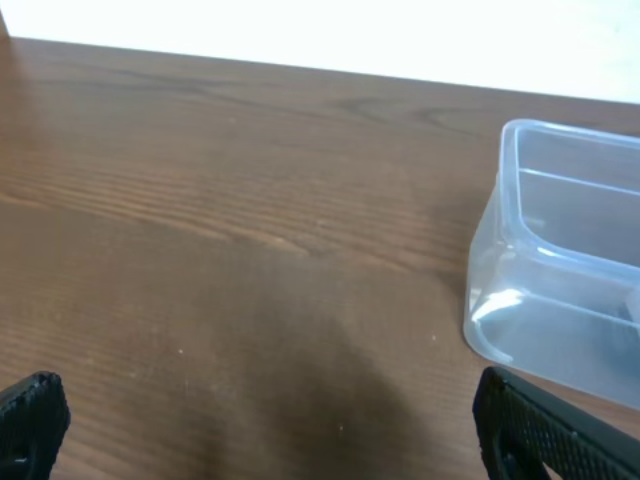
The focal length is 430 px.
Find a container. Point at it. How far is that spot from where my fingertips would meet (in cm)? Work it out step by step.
Where the fingertips would meet: at (257, 394), depth ≈ 9.5 cm
Container: at (582, 227), depth ≈ 30.6 cm
Ahead = object depth - fingertip depth = 30.6 - 9.5 = 21.1 cm
Right of the fingertips ≈ 22.9 cm
Down from the fingertips ≈ -4.4 cm
Total distance = √(ahead² + right² + down²) = √(21.1² + 22.9² + (-4.4)²) = 31.4 cm
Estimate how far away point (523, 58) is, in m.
0.52
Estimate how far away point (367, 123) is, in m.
0.48
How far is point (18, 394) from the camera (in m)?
0.08
